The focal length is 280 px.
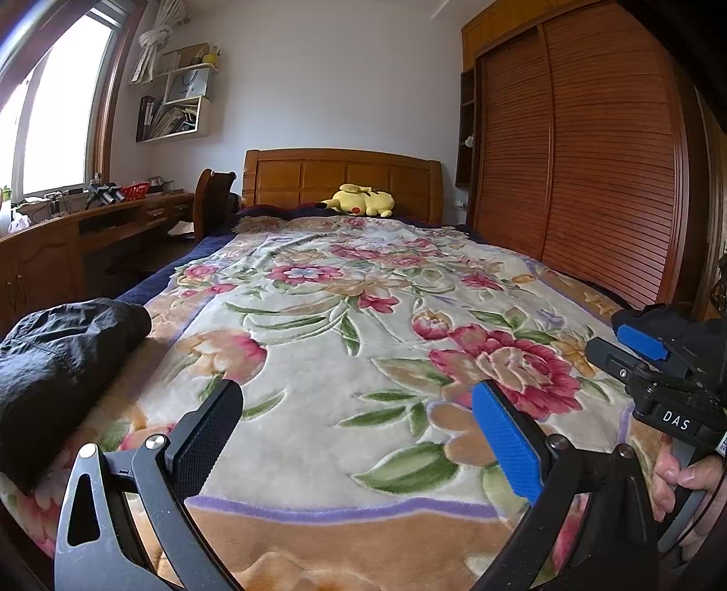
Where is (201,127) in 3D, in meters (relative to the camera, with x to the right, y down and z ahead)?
(-1.059, -1.221, 1.413)

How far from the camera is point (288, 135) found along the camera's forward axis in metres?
1.667

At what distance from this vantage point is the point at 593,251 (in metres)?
0.786

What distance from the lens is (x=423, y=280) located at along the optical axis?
654mm

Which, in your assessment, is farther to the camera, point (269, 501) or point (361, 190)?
point (361, 190)

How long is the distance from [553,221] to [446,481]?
1.252 metres

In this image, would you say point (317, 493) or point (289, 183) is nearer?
point (317, 493)

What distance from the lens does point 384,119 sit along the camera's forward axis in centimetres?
170.0

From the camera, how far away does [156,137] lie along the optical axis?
1.324 metres

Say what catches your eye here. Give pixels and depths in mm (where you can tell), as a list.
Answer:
- bed (363,504): 187 mm
- dark garment (58,358)

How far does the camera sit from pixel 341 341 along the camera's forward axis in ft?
1.419

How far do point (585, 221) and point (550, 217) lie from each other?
219 mm

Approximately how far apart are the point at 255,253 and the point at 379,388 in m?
0.766

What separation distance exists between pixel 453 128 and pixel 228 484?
7.741ft

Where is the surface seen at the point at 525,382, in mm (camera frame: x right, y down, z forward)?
(216, 97, 302)

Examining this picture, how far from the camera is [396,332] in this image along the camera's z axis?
0.455 meters

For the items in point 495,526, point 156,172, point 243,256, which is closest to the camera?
point 495,526

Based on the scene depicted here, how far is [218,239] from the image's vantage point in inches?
43.54
